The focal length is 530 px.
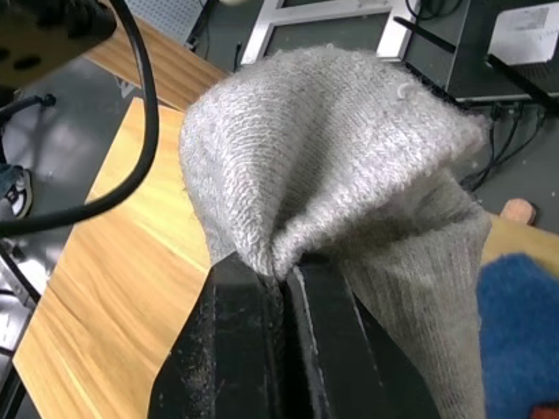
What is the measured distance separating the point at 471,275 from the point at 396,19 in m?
1.196

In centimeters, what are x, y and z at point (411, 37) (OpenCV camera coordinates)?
(28.8, -37.9, 120.8)

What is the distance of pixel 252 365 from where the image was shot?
0.063 meters

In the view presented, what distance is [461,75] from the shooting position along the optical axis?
102.1 cm

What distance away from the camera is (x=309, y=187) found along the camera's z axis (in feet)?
0.313

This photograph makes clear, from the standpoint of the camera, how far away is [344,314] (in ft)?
0.242

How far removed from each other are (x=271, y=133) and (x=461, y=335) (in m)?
0.055

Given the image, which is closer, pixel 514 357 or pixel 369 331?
pixel 369 331

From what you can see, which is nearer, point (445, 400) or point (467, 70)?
point (445, 400)

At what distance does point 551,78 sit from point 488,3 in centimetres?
21.6

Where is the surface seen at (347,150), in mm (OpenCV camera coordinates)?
(12, -10, 97)

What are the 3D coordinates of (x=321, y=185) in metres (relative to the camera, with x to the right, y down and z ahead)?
(0.007, -0.004, 0.096)

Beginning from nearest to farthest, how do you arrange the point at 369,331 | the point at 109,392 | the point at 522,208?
the point at 369,331 → the point at 109,392 → the point at 522,208

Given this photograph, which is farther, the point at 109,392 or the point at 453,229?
the point at 109,392

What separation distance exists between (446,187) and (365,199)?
20mm

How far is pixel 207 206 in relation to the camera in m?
0.097

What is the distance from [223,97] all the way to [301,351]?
5.2 cm

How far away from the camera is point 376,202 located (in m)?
0.094

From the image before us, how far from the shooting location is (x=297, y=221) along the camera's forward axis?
0.092 meters

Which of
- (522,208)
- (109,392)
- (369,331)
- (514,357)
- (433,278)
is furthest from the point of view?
(522,208)

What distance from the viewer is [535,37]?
95.5 centimetres

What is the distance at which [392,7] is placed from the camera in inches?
49.72

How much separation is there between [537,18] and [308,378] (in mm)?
1060
